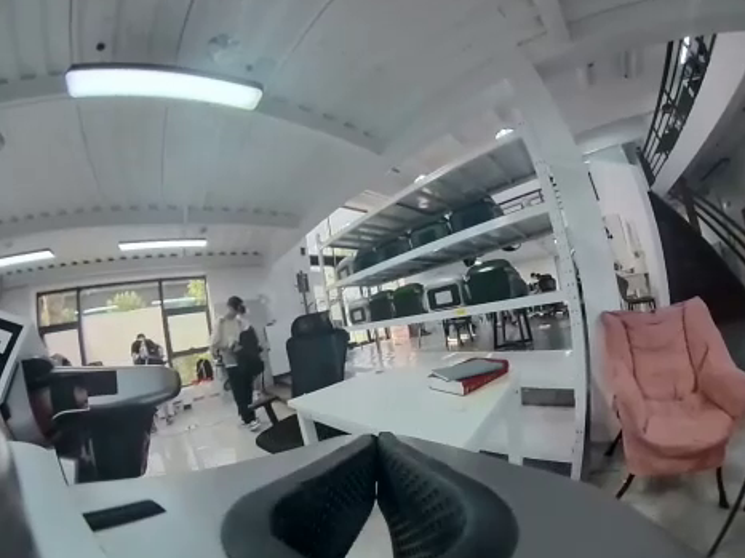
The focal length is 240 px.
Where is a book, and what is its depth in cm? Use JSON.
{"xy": [461, 378], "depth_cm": 78.2}
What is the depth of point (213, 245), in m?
4.17
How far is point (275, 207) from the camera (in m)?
3.42
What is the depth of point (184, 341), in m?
4.30
